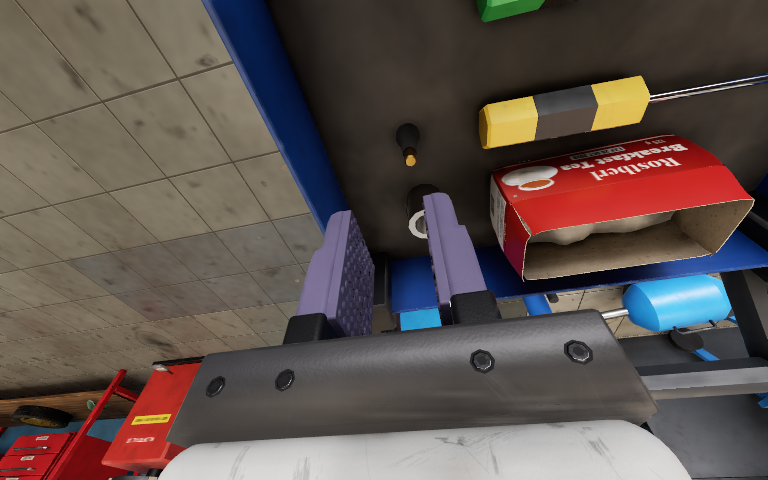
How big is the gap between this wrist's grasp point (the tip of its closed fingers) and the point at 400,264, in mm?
193

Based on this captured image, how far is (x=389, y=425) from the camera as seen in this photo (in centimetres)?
5.4

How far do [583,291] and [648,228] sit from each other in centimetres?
171.9

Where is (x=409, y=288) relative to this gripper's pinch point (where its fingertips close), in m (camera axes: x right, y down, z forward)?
(0.021, 0.052, 0.164)

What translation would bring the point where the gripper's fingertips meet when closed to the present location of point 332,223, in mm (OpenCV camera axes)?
(-26, -4, -15)

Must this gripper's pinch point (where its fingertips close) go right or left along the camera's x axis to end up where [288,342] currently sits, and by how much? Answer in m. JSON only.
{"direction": "left", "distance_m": 0.031}

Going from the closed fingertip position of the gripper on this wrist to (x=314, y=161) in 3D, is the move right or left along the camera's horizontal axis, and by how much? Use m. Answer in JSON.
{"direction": "left", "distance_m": 0.056}

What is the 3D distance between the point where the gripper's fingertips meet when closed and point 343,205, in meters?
0.143

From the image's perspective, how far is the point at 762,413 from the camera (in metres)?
1.581

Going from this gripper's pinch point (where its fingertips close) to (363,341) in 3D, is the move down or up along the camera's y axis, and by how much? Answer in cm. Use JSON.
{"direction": "down", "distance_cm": 2.6}

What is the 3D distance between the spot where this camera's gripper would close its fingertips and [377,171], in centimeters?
13.2

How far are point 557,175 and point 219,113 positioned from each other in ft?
3.660

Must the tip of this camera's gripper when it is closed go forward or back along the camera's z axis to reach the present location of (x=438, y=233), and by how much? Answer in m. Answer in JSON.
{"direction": "back", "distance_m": 0.033}

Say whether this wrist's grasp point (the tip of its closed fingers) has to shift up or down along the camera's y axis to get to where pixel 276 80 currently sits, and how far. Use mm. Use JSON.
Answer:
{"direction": "up", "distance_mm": 92}

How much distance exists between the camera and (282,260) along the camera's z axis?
1.503m

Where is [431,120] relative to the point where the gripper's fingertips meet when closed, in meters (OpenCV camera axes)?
(0.031, -0.089, 0.089)

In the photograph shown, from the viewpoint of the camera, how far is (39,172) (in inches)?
45.72

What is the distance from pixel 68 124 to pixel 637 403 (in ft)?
5.191

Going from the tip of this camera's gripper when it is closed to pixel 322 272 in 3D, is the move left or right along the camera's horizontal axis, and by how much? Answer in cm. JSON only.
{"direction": "left", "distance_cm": 2.6}

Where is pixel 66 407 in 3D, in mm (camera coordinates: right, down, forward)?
(-2850, 1503, 2597)
